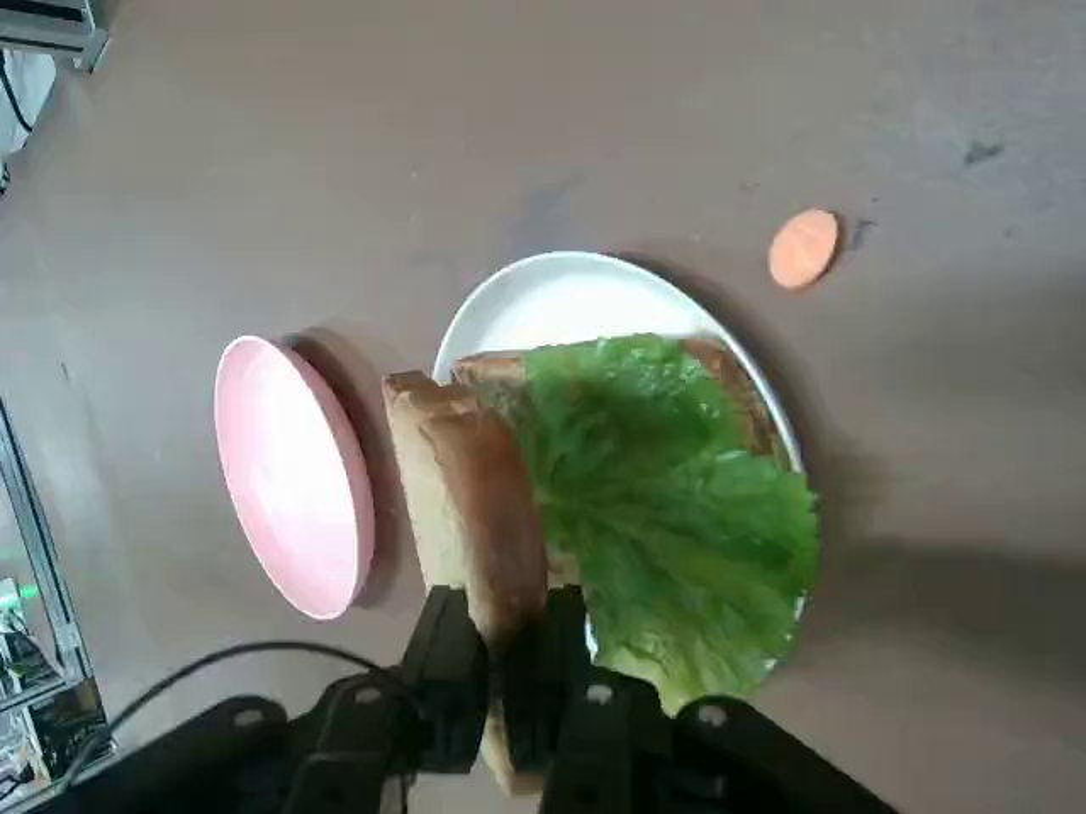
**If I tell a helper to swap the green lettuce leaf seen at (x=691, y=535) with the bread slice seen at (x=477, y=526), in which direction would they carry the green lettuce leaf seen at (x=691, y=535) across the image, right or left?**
left

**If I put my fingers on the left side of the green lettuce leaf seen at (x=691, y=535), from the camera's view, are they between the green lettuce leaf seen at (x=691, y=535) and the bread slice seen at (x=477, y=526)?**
yes

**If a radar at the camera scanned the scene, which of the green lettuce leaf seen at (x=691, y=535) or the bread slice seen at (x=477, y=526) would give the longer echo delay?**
the green lettuce leaf

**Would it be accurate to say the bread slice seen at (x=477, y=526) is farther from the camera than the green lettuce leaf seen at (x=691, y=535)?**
no

